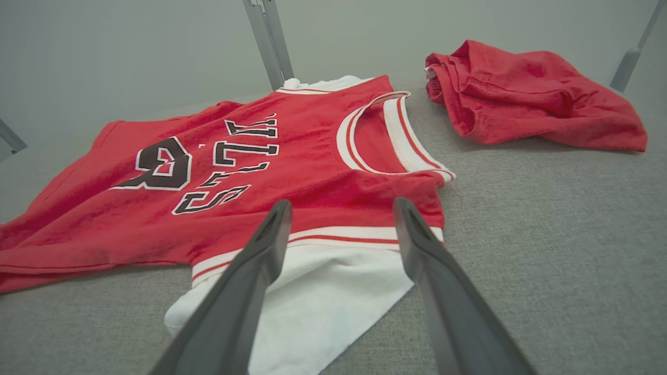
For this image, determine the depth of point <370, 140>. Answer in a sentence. Point <370, 140> sits about 0.248m away.
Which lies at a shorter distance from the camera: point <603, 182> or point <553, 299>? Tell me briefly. point <553, 299>
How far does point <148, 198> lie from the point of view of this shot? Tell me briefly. Somewhere near 0.232m.
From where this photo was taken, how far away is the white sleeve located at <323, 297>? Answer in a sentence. I'd estimate 0.154m.
